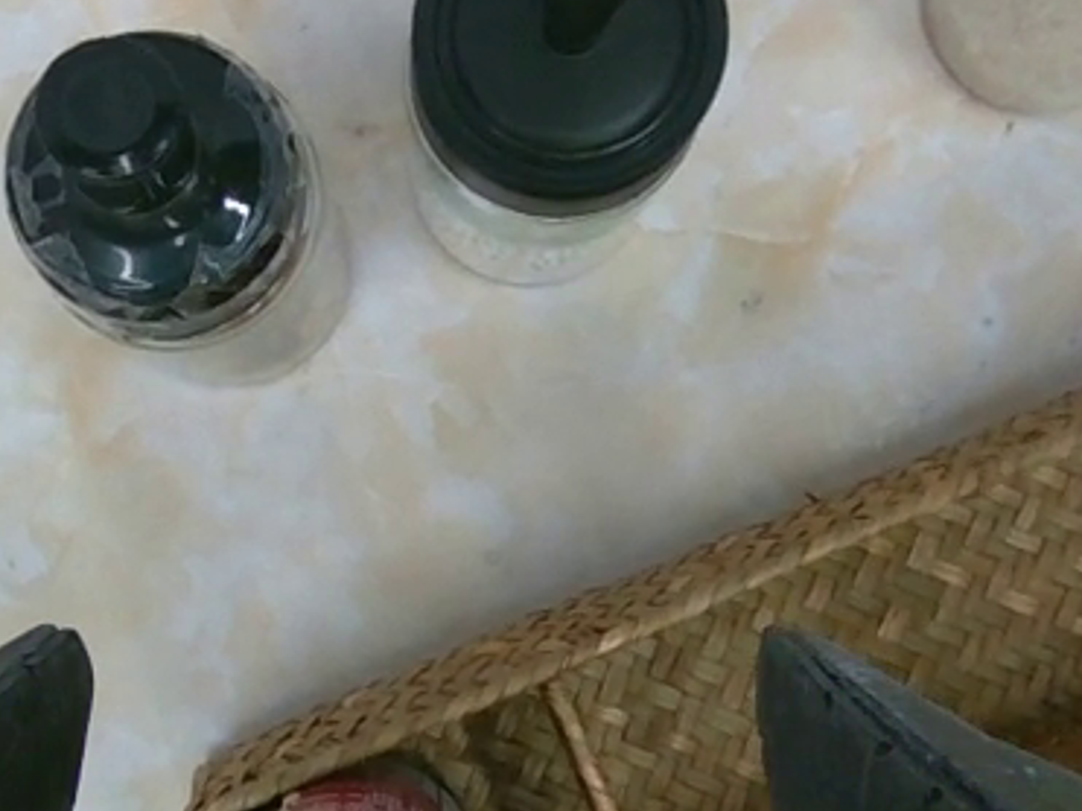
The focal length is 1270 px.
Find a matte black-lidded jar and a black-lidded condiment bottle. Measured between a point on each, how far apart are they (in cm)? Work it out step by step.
Matte black-lidded jar: at (573, 21), depth ≈ 22.7 cm
Black-lidded condiment bottle: at (167, 205), depth ≈ 23.2 cm
Gap across the image ≈ 8.1 cm
Depth gap = 23.2 - 22.7 = 0.5 cm
Distance = √(gap across the image² + depth gap²) = √(8.1² + 0.5²) = 8.1 cm
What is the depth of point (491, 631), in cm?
35.4
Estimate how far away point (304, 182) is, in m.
0.259
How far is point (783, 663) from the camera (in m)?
0.139
